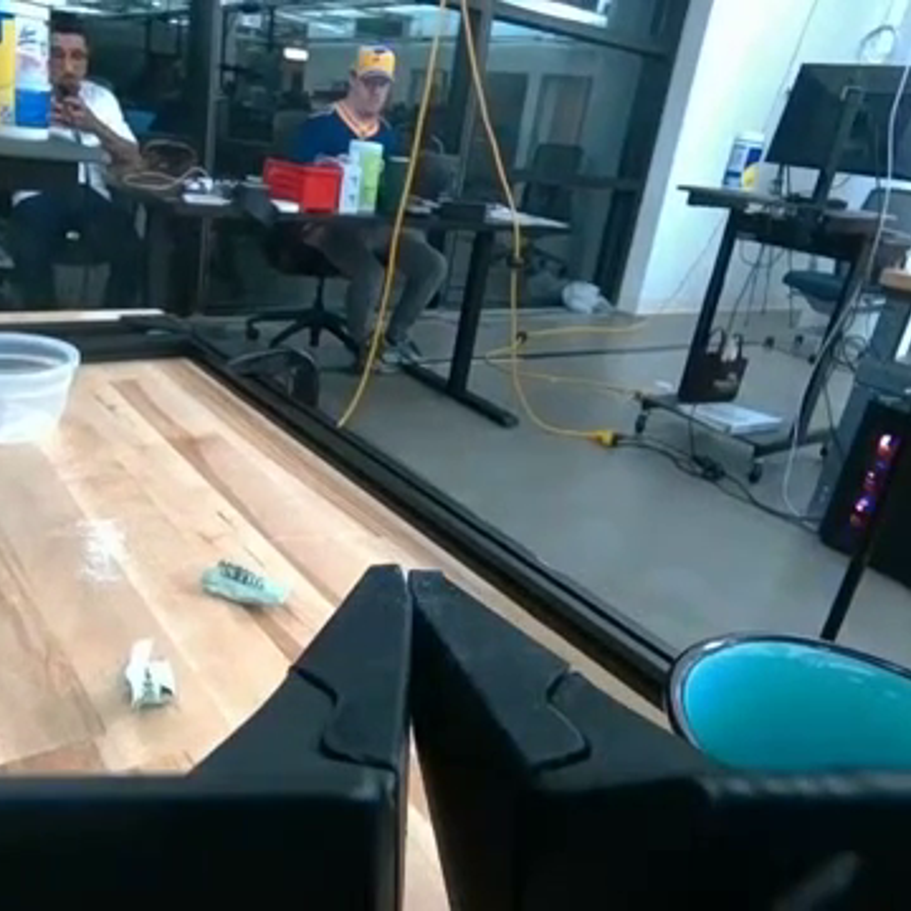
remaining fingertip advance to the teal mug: 10.3 cm.
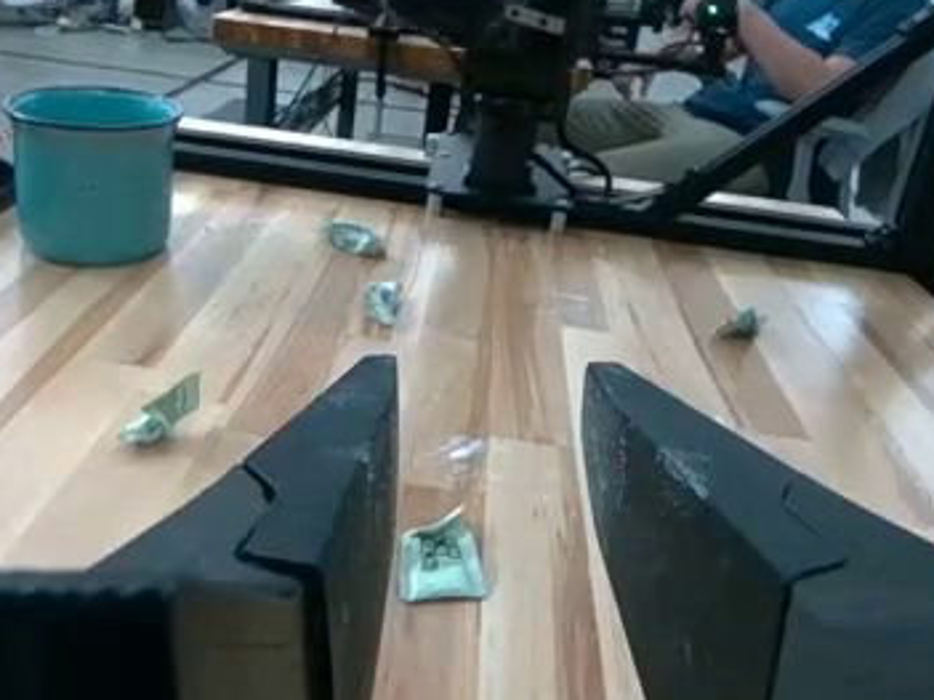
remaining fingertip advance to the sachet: 18.9 cm.
